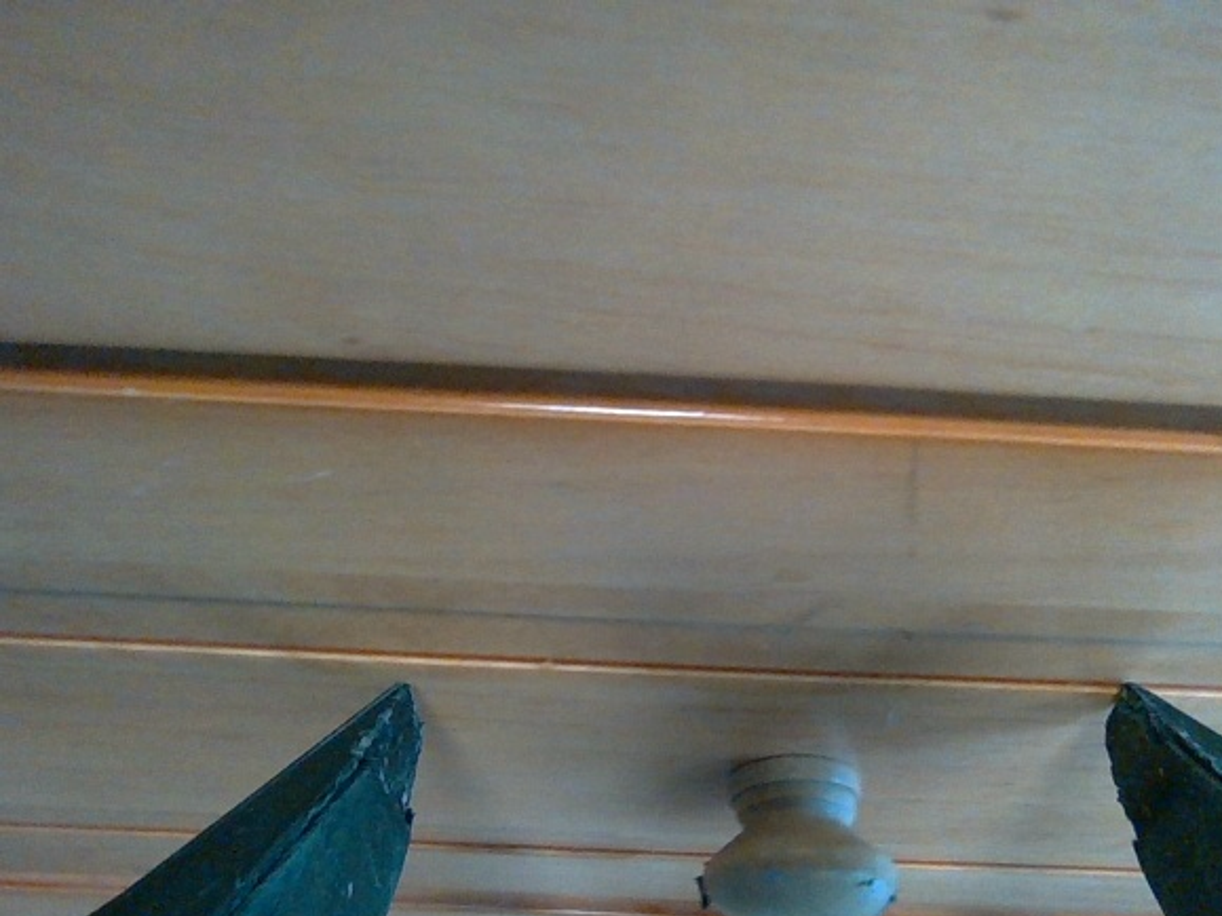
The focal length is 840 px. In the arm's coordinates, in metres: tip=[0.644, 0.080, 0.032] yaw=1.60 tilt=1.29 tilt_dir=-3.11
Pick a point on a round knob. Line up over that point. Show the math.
Round knob: pixel (796, 857)
Spot straight below the gripper: (742, 705)
Offset right in the picture ≈ 0.008 m
Offset up in the picture ≈ -0.011 m
Picture right, in the arm's axes = (cos(yaw), sin(yaw)) = (cos(1.60), sin(1.60)) = (-0.029, 1.000)
Picture up, in the arm's axes = (-sin(yaw), cos(yaw)) = (-1.000, -0.029)
Move = offset right × picture right + offset up × picture up = 0.008 × (-0.029, 1.000) + (-0.011) × (-1.000, -0.029) = (0.011, 0.008) m
New position = tip + move = (0.644, 0.080) + (0.011, 0.008) = (0.655, 0.088) m
Length of the move = √(0.011² + 0.008²) = 0.014 m
Already lined up (within 0.02 m)? 0.014 < 0.02, so yes
